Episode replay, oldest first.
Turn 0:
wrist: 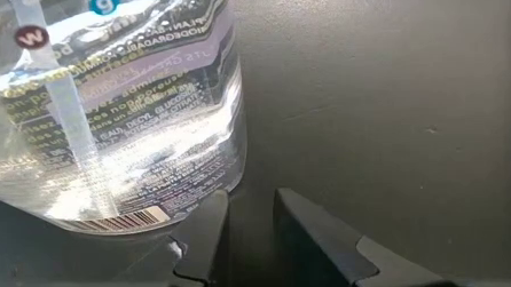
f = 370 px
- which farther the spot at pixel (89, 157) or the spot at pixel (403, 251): spot at pixel (403, 251)
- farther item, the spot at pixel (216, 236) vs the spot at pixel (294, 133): spot at pixel (294, 133)
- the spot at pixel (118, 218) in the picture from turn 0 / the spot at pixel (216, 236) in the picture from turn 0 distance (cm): 5.4
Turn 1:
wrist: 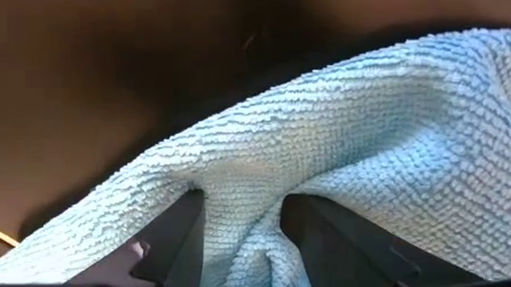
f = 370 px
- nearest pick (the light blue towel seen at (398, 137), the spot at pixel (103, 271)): spot at pixel (103, 271)
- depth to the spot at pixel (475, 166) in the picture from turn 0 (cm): 13.0
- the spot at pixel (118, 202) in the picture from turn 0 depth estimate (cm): 10.8
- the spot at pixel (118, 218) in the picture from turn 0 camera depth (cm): 11.4
